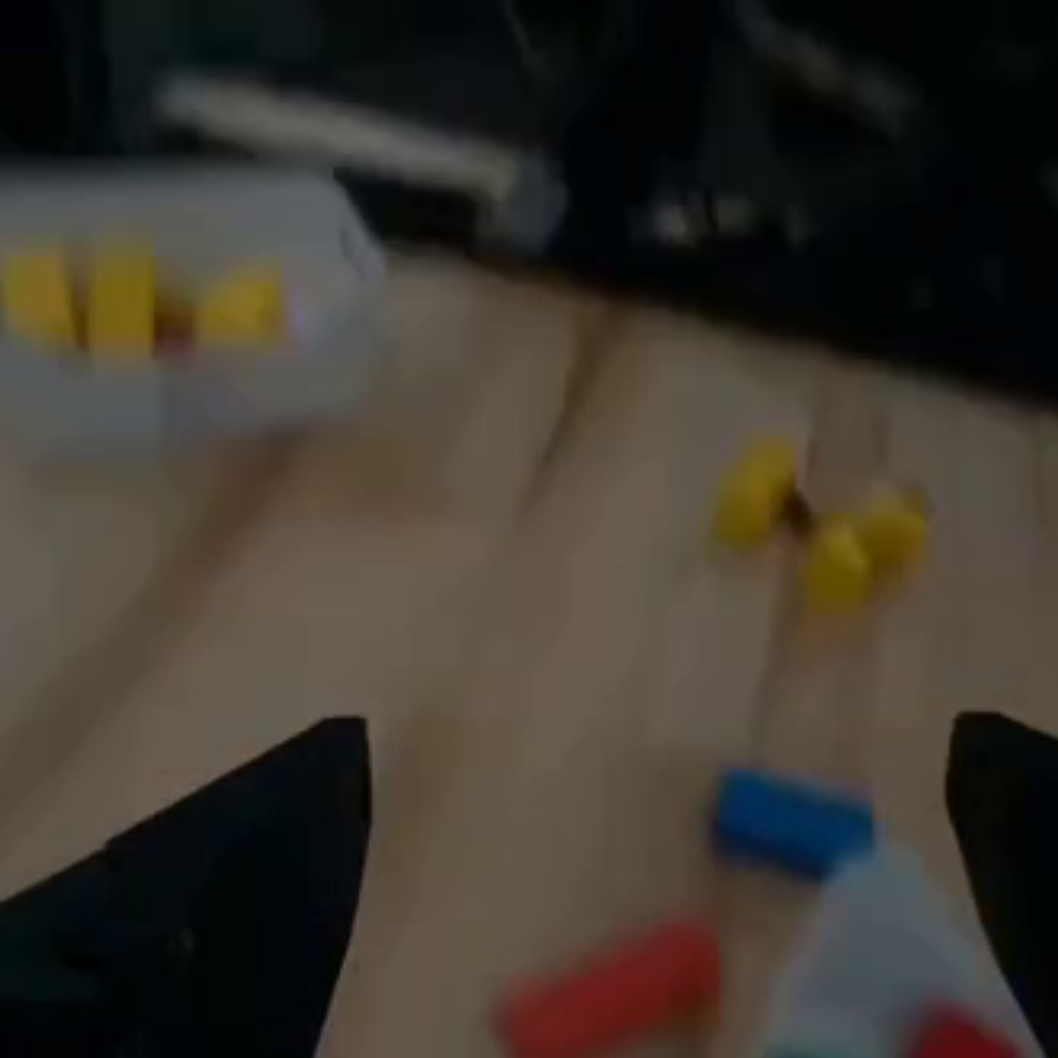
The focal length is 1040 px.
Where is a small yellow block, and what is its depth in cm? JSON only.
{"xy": [238, 315], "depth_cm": 54.1}
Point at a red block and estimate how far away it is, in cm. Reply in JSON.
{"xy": [646, 982], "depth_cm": 34.1}
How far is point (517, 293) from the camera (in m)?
0.68
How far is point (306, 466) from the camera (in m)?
0.53
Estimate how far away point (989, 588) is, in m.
0.53
